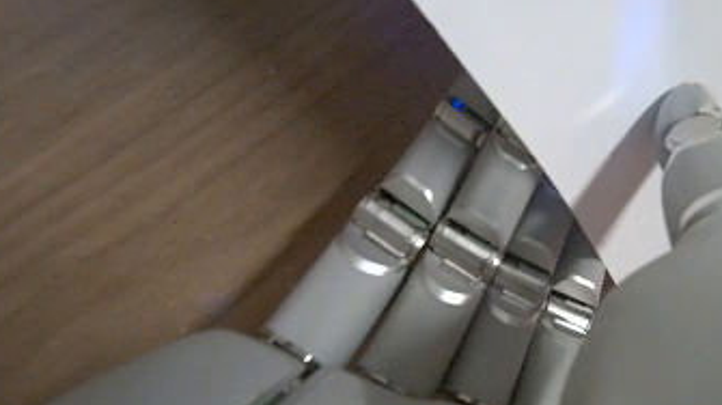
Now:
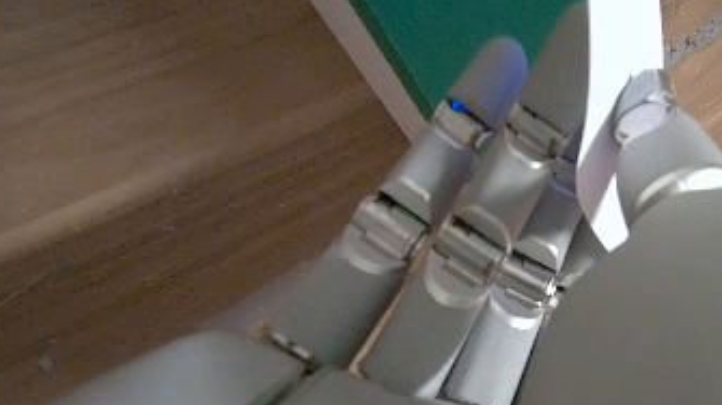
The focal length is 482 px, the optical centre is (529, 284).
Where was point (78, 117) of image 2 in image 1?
[222, 191]
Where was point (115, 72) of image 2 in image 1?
[253, 119]
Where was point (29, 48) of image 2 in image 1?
[150, 111]
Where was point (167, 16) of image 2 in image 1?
[301, 24]
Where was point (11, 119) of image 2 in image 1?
[148, 214]
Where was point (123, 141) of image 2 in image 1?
[277, 210]
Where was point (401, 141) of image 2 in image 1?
hidden
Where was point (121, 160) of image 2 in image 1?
[279, 237]
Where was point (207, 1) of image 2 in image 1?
out of view
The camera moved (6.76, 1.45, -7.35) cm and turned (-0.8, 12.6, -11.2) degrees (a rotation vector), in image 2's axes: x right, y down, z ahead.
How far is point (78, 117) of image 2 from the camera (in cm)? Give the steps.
Match in image 1: (222, 191)
Lens distortion: small, but non-square pixels can throw off triangulation
Depth by eye ≈ 19.4 cm
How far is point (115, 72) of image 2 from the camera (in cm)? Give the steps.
Match in image 1: (253, 119)
Lens distortion: small, but non-square pixels can throw off triangulation
Depth by eye ≈ 19.5 cm
